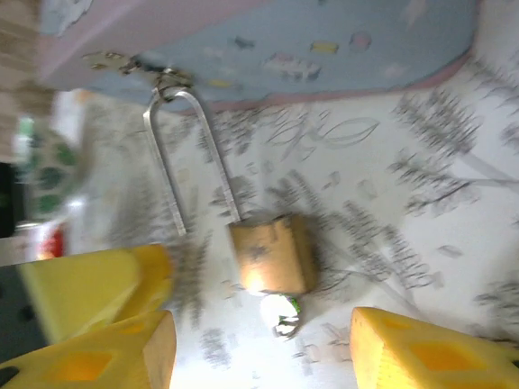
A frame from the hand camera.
<question>fingers to the padlock at (272, 253) how far</question>
<answer>2.7 cm.</answer>
<question>Measure the sideways offset of the key at (278, 314) from the jaws.</question>
<answer>0.6 cm to the right.</answer>
<question>how much further does the gripper need to advance to be level with the key at (278, 314)</question>
<answer>2.8 cm.</answer>
